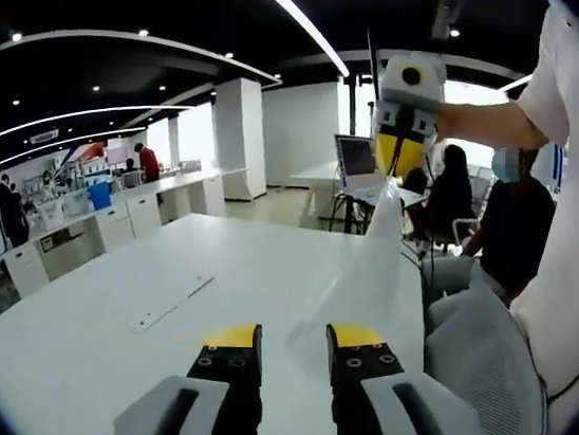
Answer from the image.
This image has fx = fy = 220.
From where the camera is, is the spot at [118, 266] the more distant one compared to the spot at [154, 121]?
Nope.
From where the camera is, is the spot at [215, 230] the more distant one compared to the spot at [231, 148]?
Nope.
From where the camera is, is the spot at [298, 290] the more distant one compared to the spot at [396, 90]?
Yep.
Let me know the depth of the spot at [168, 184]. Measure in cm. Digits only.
282.3
